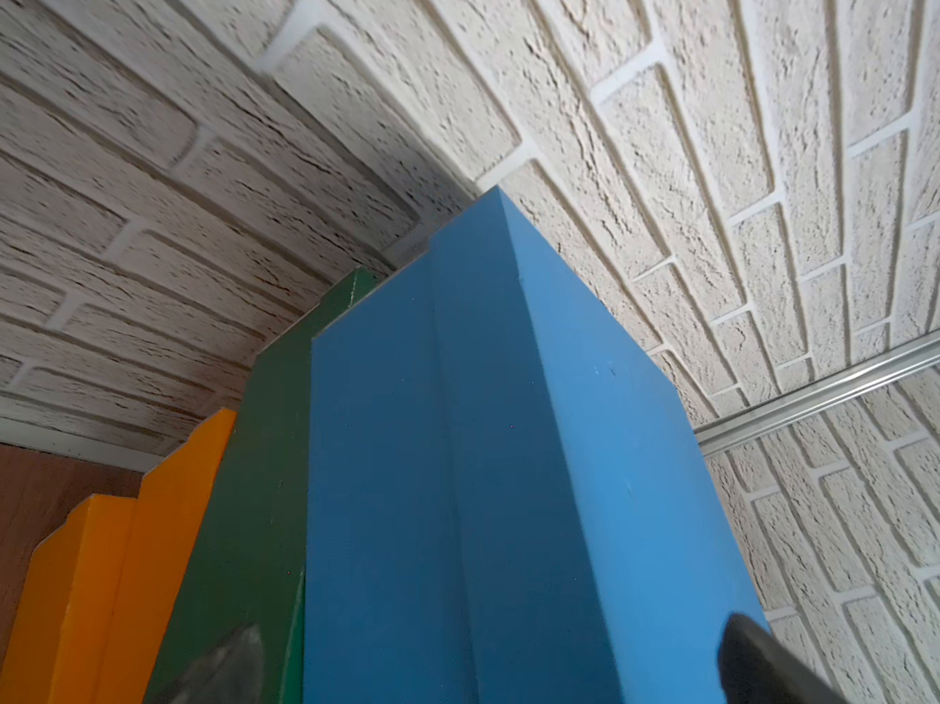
The left-right offset of the skewed dark green box at (249,555) with respect to the end effector is 11.9 cm left.
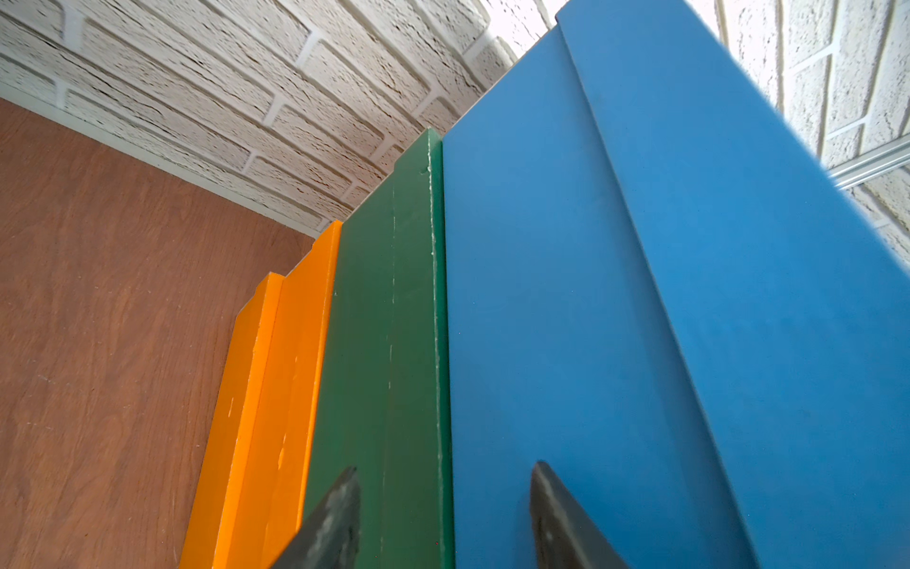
The left-right offset of the skewed dark green box at (384,429) with respect to the end effector is 3.1 cm left.
